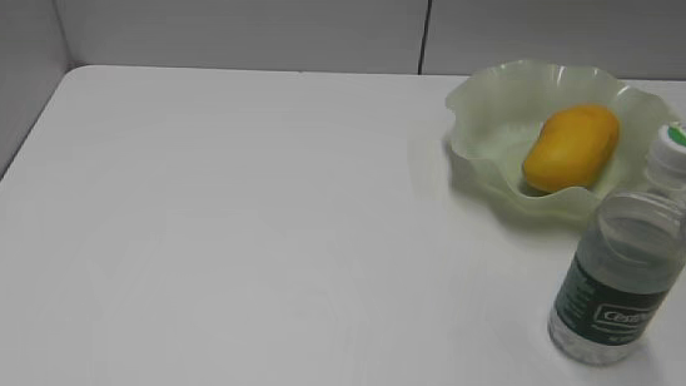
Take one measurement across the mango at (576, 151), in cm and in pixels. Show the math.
Physical size ≈ 6.1 cm
Opposite edges: (541, 132), (604, 166)
Size in the image = √((604 − 541)² + (166 − 132)²) = 72 px
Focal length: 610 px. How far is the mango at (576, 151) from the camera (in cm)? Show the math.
Depth = focal length × physical size / size in the image = 610 × 6.1 / 72 = 51.7 cm
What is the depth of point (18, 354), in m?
0.428
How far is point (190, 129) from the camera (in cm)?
62.0
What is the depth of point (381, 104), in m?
0.660
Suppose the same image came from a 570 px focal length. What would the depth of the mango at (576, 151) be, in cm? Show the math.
Depth = focal length × physical size / size in the image = 570 × 6.1 / 72 = 48.3 cm
